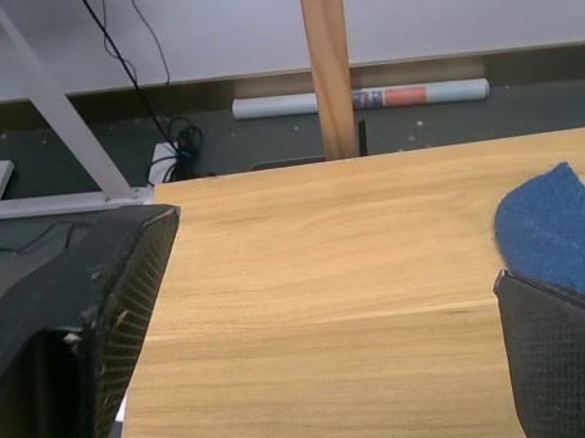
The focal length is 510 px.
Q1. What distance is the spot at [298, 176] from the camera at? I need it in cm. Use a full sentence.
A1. The z-distance from the camera to the spot at [298, 176] is 34.0 centimetres.

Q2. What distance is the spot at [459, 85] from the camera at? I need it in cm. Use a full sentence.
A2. The z-distance from the camera to the spot at [459, 85] is 116.6 centimetres.

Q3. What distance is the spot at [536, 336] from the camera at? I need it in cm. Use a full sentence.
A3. The z-distance from the camera to the spot at [536, 336] is 8.4 centimetres.

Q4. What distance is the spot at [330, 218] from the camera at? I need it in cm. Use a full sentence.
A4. The z-distance from the camera to the spot at [330, 218] is 31.4 centimetres.

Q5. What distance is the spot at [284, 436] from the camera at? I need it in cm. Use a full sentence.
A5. The z-distance from the camera to the spot at [284, 436] is 25.7 centimetres.

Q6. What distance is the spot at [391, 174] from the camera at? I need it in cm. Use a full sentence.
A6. The z-distance from the camera to the spot at [391, 174] is 31.6 centimetres.

